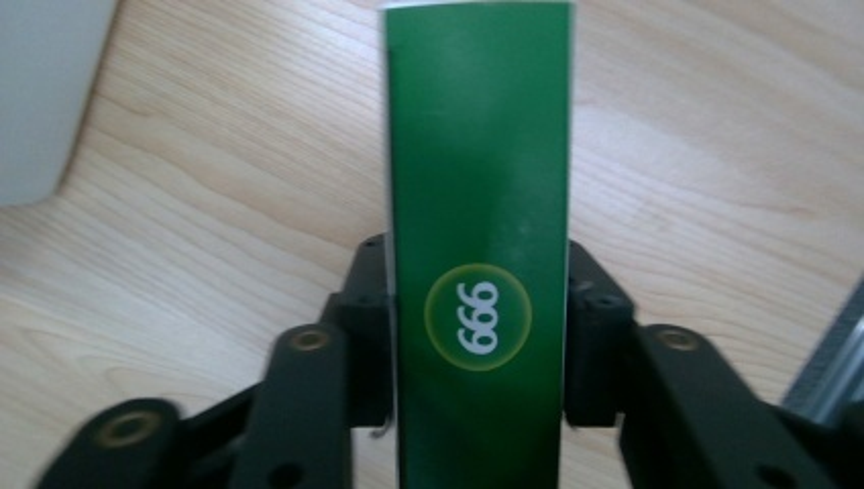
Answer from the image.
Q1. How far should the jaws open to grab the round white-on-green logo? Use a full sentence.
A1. In reality, the round white-on-green logo is 1.9 centimeters wide.

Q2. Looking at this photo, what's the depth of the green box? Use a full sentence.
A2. Seen from the camera, the green box lies at a depth of 7.1 centimeters.

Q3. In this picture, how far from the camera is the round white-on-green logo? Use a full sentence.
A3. The camera is separated from the round white-on-green logo by 7.7 centimeters.

